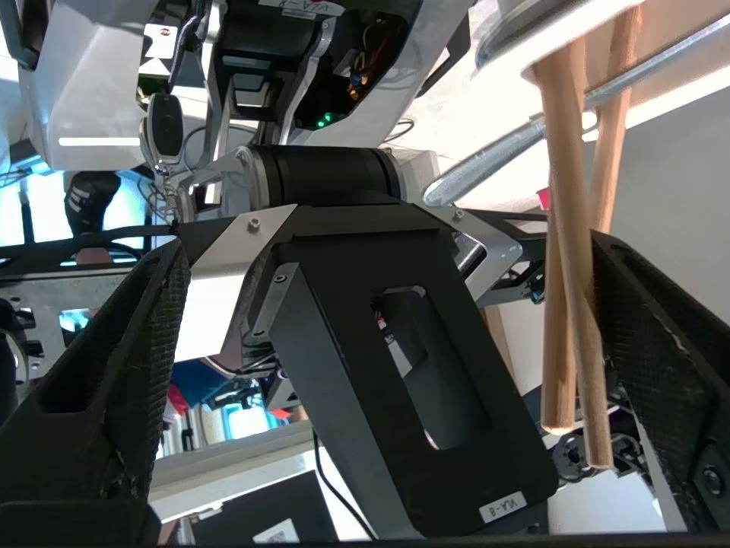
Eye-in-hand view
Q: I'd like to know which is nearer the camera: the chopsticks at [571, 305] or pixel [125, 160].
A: Between pixel [125, 160] and the chopsticks at [571, 305], the nearer to the camera turns out to be the chopsticks at [571, 305].
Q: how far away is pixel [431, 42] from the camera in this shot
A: Relative to the camera, pixel [431, 42] sits at a depth of 61.7 cm.
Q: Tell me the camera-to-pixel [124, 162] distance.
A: Pixel [124, 162] has a depth from the camera of 75.2 cm.
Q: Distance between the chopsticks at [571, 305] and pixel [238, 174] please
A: The estimated distance from pixel [238, 174] to the chopsticks at [571, 305] is 43.6 cm.
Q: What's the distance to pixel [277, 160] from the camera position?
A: In camera coordinates, pixel [277, 160] has a depth of 47.1 cm.
